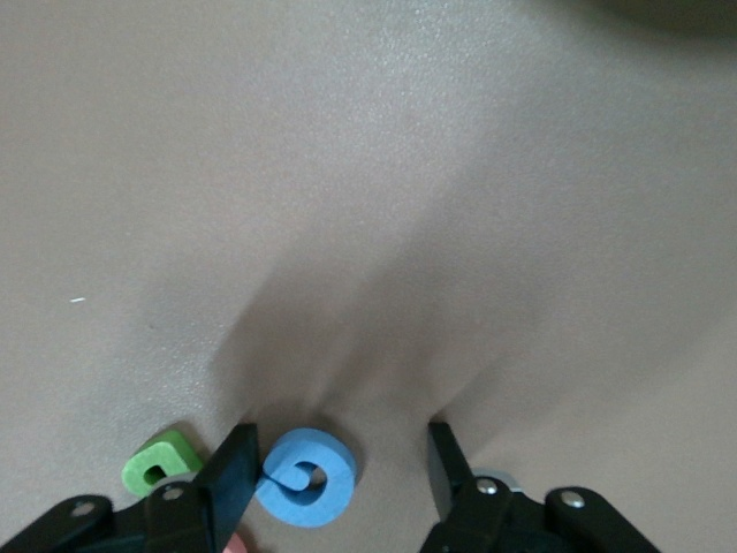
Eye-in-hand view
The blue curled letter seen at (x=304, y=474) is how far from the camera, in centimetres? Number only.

14.4

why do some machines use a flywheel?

A flywheel stores rotational energy and helps smooth out changes in speed.

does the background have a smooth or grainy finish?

It has a fine, slightly grainy texture with a soft sheen.

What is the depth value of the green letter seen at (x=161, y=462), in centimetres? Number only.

14.4

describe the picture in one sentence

Two black gripper fingers reach in from the bottom edge, with a blue curled foam-like piece between them, a green piece to the left and a bit of pink at the bottom.

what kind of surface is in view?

A plain beige-grey surface

